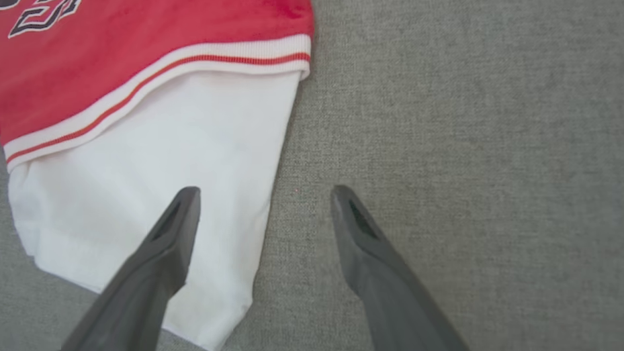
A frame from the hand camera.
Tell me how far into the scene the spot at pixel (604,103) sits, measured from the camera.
11.6cm.

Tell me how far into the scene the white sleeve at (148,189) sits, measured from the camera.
13.5cm.

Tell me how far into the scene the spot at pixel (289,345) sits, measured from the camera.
12.2cm.

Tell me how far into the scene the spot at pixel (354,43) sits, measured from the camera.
13.7cm.

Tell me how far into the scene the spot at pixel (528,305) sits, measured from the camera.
11.1cm.

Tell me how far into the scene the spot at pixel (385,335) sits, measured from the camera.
6.8cm.

